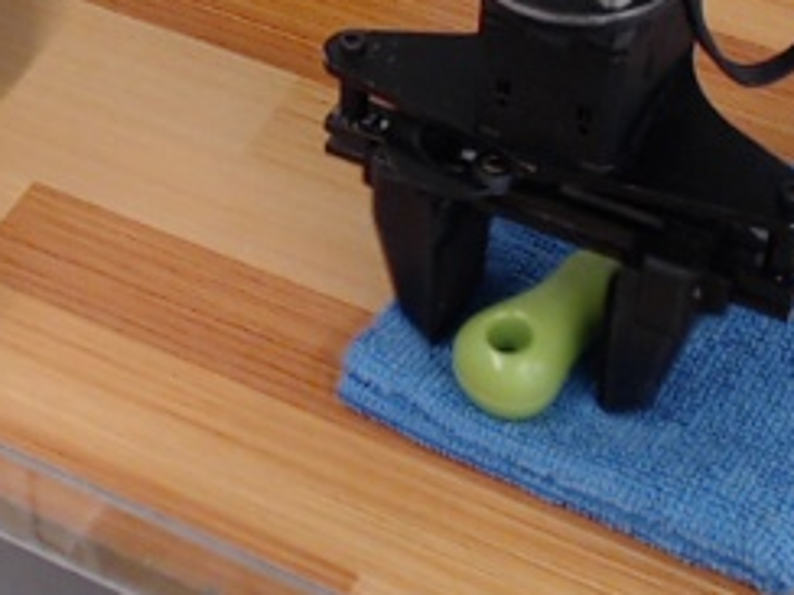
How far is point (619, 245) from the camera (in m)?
0.39
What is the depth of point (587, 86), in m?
0.36
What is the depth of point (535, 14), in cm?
33.9
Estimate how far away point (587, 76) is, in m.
0.35
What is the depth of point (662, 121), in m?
0.38
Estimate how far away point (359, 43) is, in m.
0.40
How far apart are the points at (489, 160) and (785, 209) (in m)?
0.06
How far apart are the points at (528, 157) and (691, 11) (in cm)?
4.4
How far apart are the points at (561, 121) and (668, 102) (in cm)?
3.0
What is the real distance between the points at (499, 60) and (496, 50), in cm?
0.2
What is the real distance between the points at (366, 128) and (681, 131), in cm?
6.6
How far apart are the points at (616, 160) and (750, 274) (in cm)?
3.5
